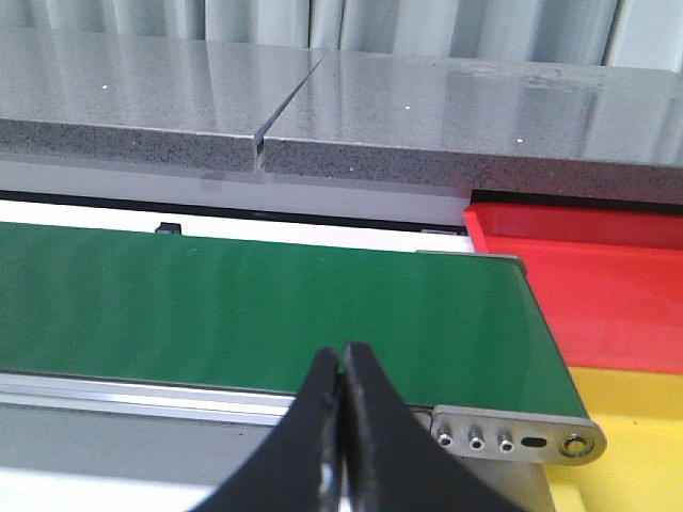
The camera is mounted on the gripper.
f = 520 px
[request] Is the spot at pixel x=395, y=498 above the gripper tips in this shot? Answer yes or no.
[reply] No.
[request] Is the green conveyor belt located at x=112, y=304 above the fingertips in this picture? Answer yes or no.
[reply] Yes.
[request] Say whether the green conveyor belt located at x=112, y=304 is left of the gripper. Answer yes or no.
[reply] Yes
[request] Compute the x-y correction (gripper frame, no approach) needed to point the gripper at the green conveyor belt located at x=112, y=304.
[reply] Move 13.7 cm left and 7.1 cm down.
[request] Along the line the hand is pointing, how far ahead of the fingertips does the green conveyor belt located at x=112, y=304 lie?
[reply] About 17.9 cm along the axis.
